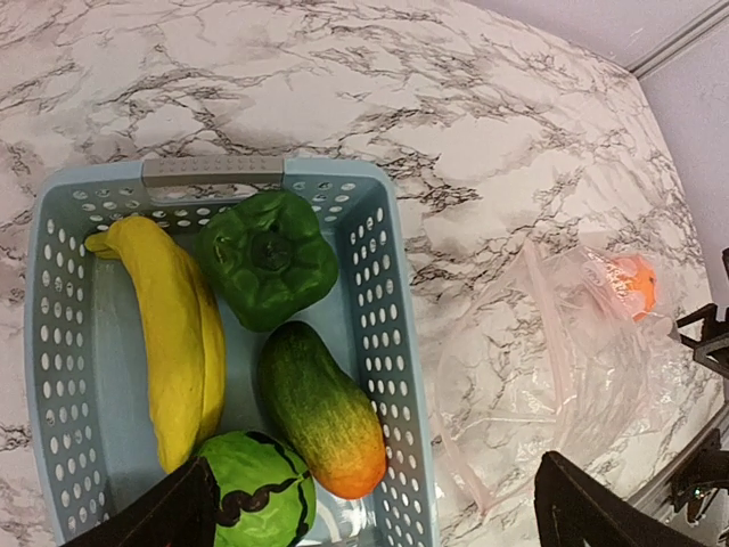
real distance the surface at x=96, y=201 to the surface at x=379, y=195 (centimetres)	17.3
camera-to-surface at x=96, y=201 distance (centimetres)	18.2
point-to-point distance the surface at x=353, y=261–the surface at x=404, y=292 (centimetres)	7.3
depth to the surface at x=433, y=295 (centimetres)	31.5
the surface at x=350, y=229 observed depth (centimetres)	27.6
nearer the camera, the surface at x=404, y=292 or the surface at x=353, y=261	surface at x=404, y=292
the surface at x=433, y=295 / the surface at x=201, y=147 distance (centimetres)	22.5
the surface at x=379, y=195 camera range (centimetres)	22.9
